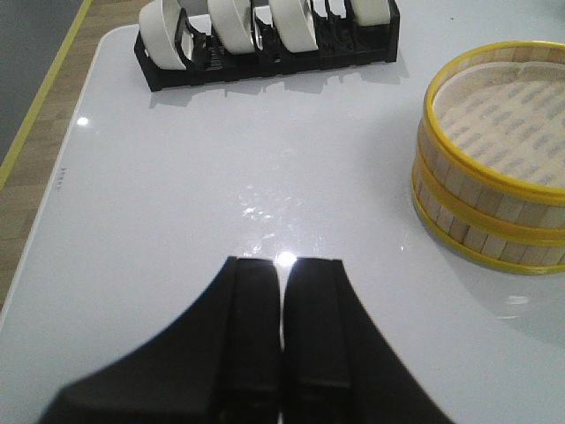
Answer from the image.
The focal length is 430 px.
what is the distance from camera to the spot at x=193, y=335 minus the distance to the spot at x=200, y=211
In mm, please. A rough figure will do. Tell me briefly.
Depth difference is -465 millimeters.
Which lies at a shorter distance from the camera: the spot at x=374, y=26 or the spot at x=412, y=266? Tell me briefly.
The closer one is the spot at x=412, y=266.
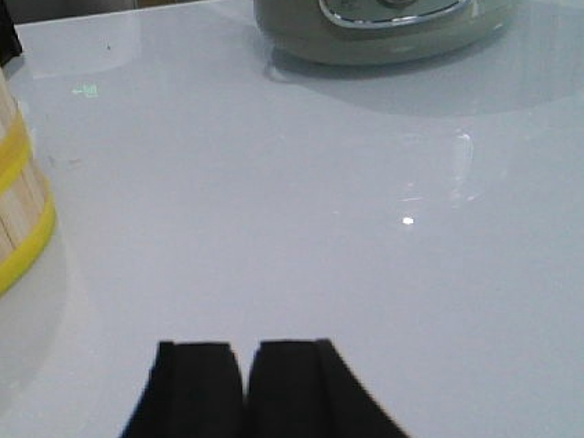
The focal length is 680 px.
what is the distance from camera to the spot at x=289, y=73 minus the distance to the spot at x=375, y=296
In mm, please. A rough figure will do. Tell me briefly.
Depth difference is 262 millimeters.
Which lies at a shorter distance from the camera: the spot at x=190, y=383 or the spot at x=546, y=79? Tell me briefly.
The closer one is the spot at x=190, y=383.
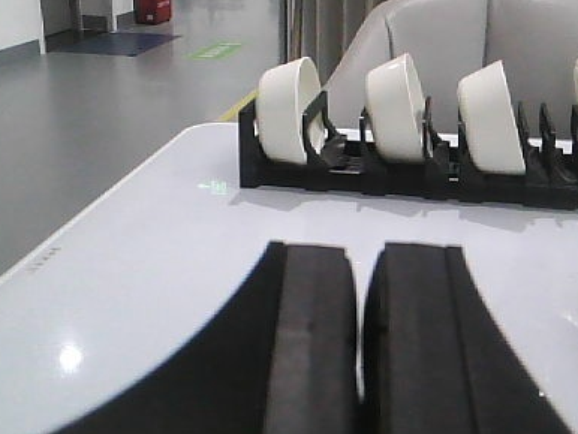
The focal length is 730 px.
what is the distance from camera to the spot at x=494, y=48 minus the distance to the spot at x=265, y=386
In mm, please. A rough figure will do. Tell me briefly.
Depth difference is 906 millimeters.
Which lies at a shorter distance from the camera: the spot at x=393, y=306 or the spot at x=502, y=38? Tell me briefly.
The closer one is the spot at x=393, y=306.
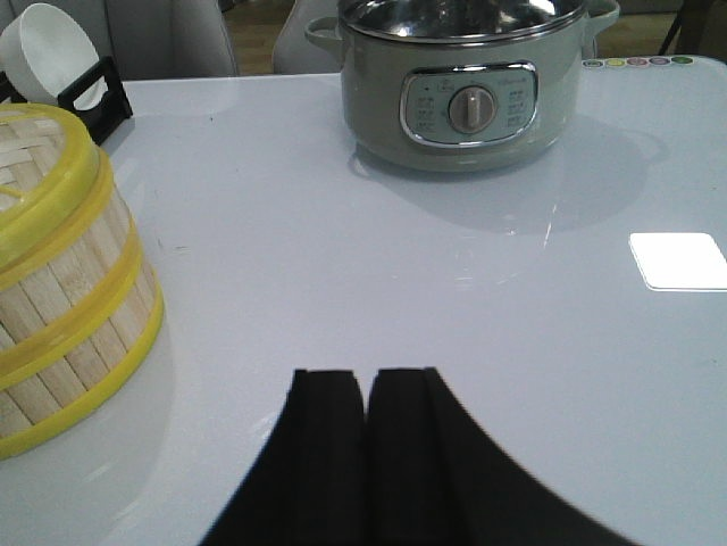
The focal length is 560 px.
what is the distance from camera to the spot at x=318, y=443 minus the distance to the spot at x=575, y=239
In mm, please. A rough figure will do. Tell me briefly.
Depth difference is -389 millimeters.
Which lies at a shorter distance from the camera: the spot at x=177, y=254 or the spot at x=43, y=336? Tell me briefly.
The closer one is the spot at x=43, y=336.
